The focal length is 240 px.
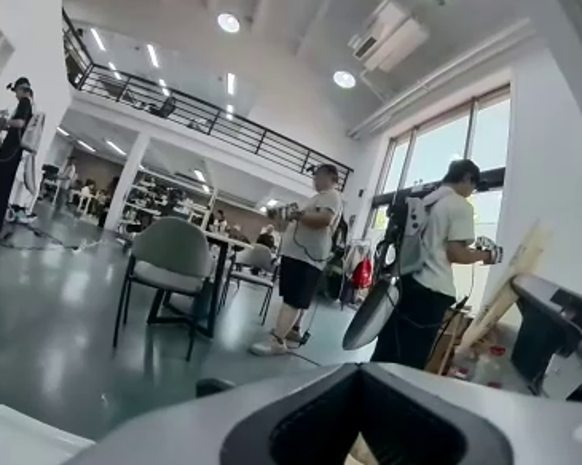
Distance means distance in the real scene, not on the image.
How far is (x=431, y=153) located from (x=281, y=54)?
16.744 feet

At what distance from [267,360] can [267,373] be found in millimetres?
183

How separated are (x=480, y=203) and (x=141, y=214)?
6826 millimetres

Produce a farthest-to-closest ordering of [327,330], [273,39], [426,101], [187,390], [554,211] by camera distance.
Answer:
[273,39]
[426,101]
[327,330]
[554,211]
[187,390]

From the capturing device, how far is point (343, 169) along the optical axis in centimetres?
691.8

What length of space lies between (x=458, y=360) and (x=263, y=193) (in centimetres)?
640.3

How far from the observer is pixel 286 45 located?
598.3 cm

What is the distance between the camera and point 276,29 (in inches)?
218.01

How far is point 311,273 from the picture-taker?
1903 mm

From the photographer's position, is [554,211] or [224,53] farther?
[224,53]

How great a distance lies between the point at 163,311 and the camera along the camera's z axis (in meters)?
1.91

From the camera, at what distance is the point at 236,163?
5.98 m

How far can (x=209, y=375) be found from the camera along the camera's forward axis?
4.193 feet

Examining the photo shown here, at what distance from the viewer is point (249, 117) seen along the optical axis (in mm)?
6351

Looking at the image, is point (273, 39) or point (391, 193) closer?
point (391, 193)

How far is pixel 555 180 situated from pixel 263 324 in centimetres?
352.9

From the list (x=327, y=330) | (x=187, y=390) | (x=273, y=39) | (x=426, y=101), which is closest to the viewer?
(x=187, y=390)

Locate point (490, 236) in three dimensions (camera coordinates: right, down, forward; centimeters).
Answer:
(263.4, 2.4, 250.3)

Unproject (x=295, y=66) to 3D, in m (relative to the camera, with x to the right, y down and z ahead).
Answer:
(-0.077, -4.791, 6.329)

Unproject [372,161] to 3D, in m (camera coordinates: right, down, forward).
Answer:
(2.056, -1.899, 5.929)

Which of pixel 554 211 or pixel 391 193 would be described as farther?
pixel 391 193

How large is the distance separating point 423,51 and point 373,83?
4.721 ft

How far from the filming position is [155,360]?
1243 millimetres
